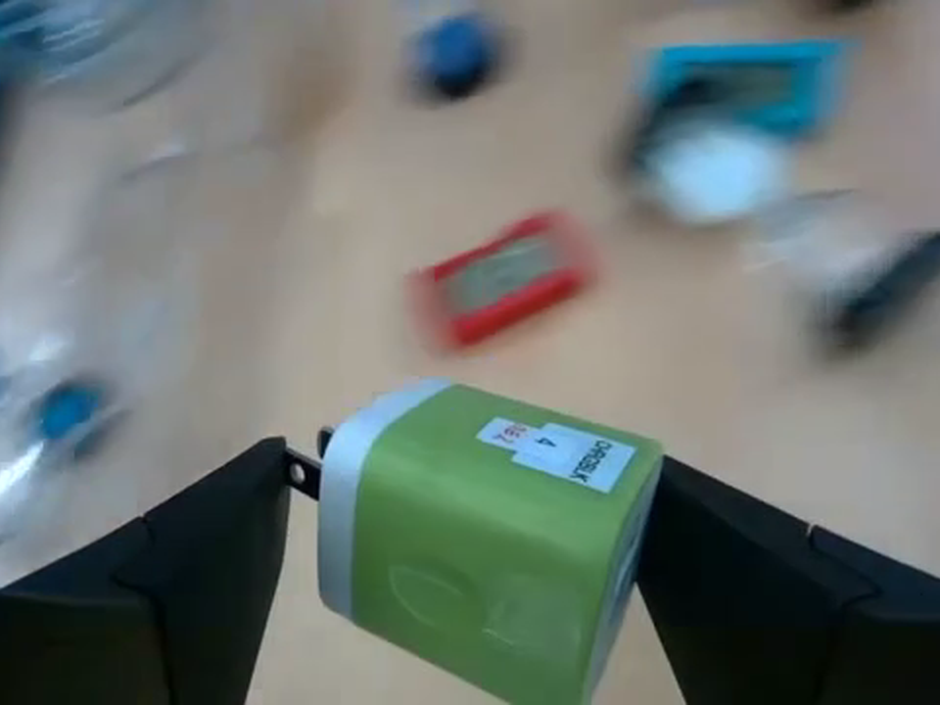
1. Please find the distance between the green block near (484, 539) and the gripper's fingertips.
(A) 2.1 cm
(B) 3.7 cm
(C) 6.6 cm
B
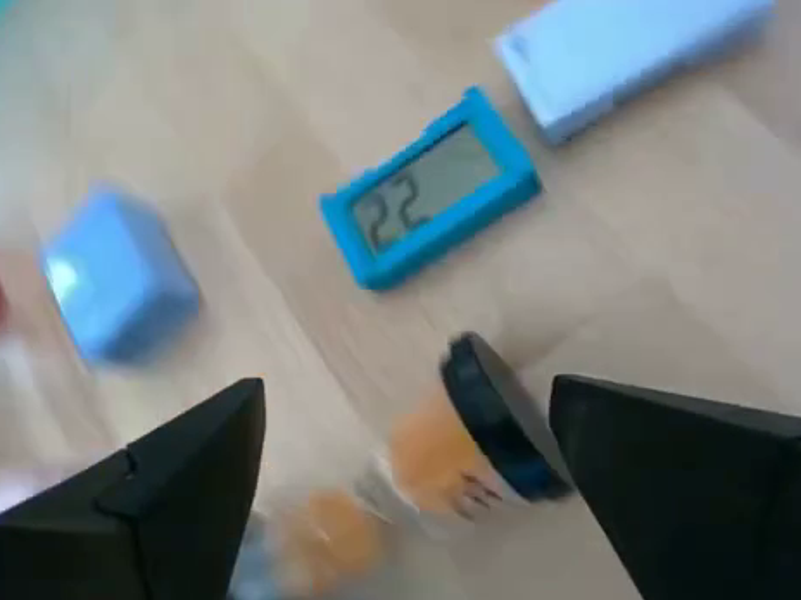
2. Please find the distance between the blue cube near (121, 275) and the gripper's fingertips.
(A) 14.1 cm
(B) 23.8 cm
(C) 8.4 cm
A
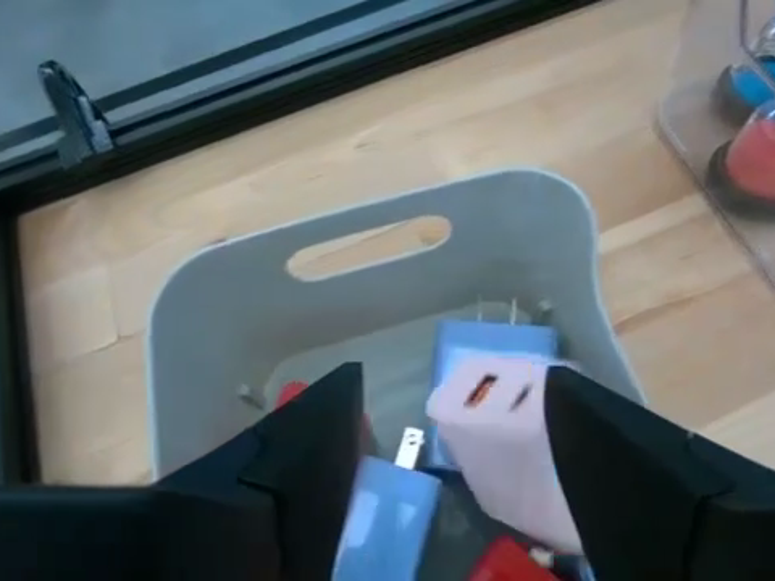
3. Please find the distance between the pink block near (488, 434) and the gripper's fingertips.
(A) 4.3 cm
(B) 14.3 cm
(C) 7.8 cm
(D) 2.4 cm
A
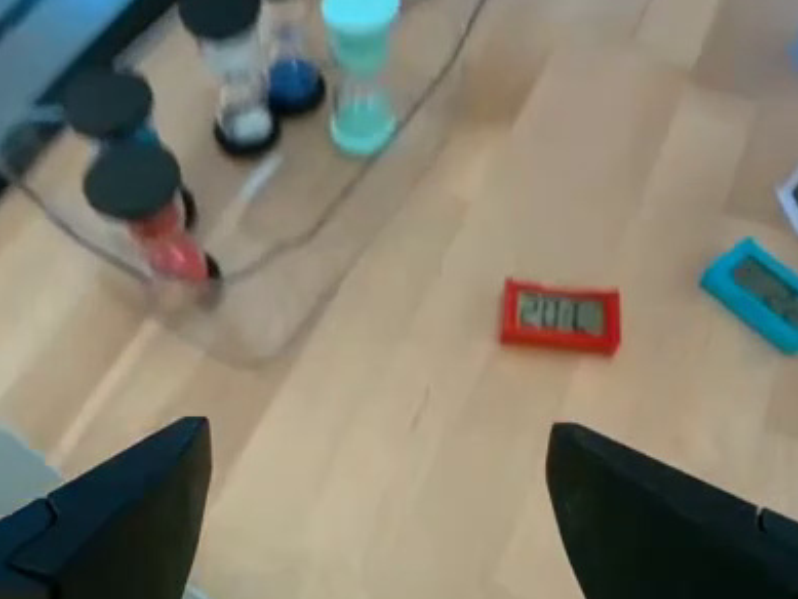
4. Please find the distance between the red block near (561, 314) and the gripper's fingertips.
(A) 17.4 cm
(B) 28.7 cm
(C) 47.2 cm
B
